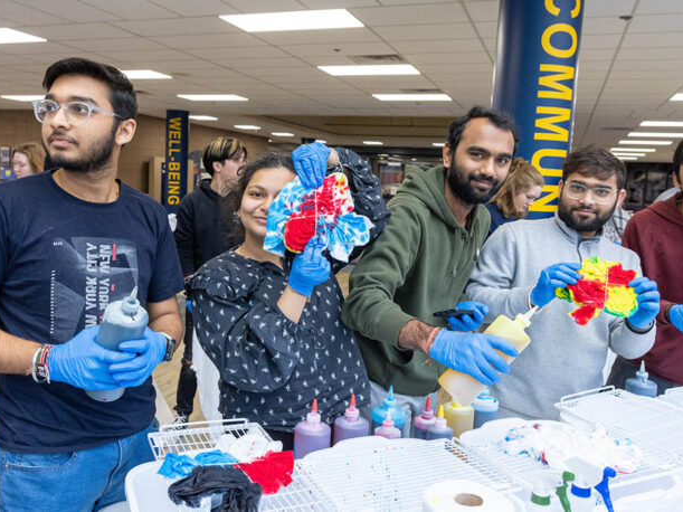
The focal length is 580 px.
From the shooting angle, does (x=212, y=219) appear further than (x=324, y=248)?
Yes

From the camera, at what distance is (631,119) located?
38.2 ft

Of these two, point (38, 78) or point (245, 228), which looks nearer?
point (245, 228)

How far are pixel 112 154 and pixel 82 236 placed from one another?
0.80 feet

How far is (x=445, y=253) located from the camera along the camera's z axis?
193cm

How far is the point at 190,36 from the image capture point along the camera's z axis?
6.27 meters

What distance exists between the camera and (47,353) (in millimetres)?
1292

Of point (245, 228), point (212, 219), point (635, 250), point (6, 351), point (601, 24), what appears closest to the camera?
point (6, 351)

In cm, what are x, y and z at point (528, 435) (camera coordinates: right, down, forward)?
(45, 43, 143)

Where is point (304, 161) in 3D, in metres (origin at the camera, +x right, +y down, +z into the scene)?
(-0.09, -0.23, 1.44)

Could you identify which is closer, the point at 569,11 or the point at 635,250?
the point at 635,250

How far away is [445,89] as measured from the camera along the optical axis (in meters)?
9.14

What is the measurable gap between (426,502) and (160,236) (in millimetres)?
1052

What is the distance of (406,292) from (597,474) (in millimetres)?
803

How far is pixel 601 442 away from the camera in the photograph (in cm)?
134

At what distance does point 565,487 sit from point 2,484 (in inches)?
50.2

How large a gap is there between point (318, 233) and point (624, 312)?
914mm

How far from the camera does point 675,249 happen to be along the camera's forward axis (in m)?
2.39

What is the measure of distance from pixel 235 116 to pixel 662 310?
12735 mm

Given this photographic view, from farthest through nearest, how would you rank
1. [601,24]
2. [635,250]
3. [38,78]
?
[38,78] → [601,24] → [635,250]

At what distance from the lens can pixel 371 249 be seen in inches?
69.0

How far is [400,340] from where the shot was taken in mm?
1553

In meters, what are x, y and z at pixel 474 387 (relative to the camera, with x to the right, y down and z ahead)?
(0.32, 0.32, 1.45)
